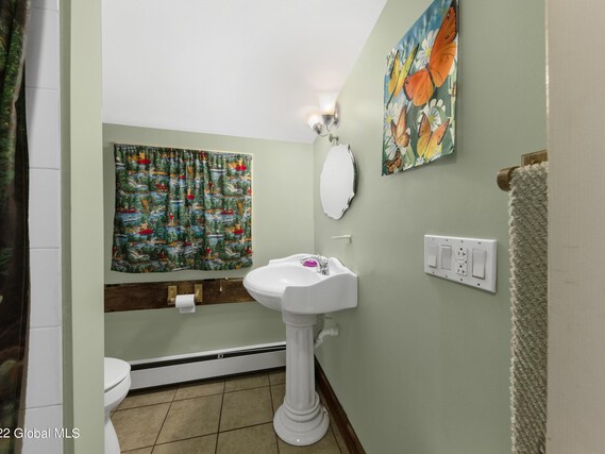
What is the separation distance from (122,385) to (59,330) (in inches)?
37.0

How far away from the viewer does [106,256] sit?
182 cm

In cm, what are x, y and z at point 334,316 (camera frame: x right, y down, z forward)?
(21, 57, 152)

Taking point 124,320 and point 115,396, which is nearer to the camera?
point 115,396

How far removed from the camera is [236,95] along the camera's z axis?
5.06 feet

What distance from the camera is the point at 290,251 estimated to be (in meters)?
2.11

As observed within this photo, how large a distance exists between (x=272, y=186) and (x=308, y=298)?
1178mm

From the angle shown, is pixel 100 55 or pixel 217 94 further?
pixel 217 94

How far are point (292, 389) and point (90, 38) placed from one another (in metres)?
1.71

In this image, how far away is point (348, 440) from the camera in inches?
49.8

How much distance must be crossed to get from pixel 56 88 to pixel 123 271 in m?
1.56

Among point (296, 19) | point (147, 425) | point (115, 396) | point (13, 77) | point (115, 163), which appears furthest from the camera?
point (115, 163)

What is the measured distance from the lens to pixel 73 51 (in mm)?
620

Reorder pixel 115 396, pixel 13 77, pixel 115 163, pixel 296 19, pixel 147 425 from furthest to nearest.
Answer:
pixel 115 163 > pixel 147 425 > pixel 115 396 > pixel 296 19 > pixel 13 77

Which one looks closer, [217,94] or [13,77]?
[13,77]

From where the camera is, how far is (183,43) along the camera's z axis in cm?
116

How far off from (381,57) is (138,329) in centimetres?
231

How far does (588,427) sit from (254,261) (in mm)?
1946

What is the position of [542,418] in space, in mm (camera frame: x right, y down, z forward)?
(376, 299, 359)

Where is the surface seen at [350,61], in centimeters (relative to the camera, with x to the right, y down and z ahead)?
(26, -87, 125)

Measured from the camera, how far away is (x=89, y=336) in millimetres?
677

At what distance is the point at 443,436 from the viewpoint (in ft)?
2.18

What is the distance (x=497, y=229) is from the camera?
510mm
